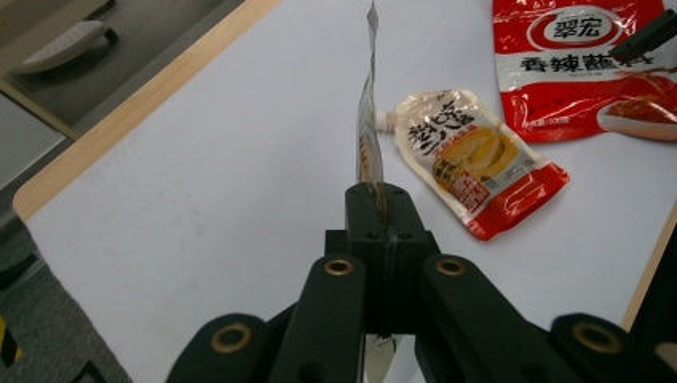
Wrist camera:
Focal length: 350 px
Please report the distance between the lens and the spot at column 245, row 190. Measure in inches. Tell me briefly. Looks like 13.6 inches.
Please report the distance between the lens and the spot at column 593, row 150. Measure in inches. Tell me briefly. Looks like 11.8 inches.
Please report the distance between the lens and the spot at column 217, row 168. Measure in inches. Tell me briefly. Looks like 14.4 inches.
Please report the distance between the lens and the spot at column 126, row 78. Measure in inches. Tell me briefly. Looks like 57.8 inches.
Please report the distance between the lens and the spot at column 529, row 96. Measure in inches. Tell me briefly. Looks like 12.6 inches.
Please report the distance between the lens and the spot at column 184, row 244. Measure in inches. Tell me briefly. Looks like 13.0 inches.
